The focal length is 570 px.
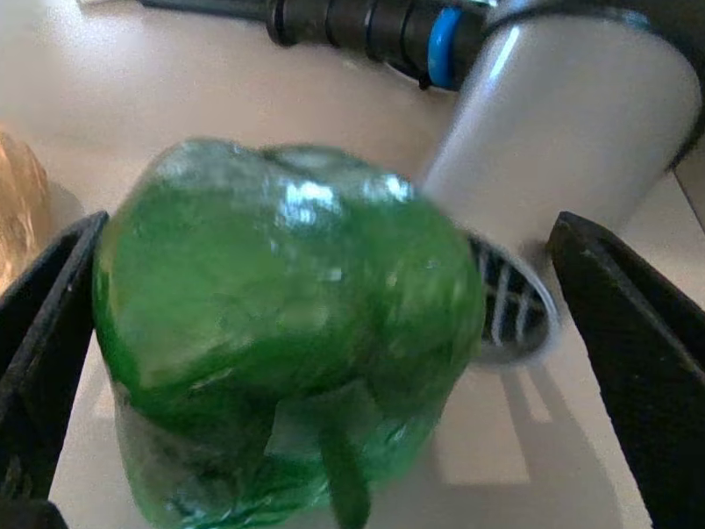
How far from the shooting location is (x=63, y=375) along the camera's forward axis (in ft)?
0.289

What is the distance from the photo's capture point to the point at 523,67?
6.77 inches

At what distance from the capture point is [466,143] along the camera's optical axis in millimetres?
159

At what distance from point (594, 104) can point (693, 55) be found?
0.137ft

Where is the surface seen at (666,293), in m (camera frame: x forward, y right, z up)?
(0.102, 0.053, -0.005)

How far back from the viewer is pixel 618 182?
16.1 cm

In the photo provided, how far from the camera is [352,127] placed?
0.812 feet

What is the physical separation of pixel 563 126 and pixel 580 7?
0.048 m

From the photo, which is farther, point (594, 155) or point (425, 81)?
point (425, 81)

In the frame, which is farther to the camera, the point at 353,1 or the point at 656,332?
the point at 353,1

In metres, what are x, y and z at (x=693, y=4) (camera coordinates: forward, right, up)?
(0.182, 0.103, 0.079)

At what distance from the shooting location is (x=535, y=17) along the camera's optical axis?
18.5 cm

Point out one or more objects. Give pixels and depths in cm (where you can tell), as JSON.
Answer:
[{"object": "green bell pepper", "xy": [286, 331]}, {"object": "hair dryer", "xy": [566, 136], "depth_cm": 15.7}]

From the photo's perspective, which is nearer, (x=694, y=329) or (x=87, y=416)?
(x=694, y=329)

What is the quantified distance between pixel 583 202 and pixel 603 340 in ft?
0.178

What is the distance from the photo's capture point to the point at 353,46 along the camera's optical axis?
27.8cm

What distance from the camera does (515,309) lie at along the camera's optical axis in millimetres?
148

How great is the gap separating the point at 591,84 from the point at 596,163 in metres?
0.025
